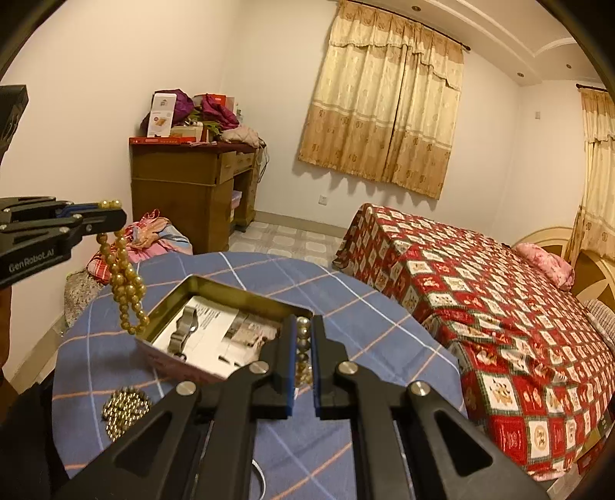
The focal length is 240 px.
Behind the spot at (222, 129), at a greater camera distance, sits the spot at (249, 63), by 0.3 m.
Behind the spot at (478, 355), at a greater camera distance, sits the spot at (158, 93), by 0.5 m.
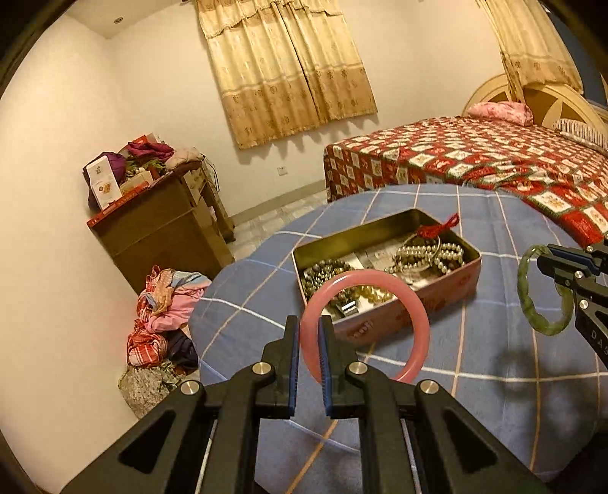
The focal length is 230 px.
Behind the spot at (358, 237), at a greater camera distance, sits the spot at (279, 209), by 2.0 m.
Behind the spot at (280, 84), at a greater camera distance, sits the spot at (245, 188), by 0.5 m.
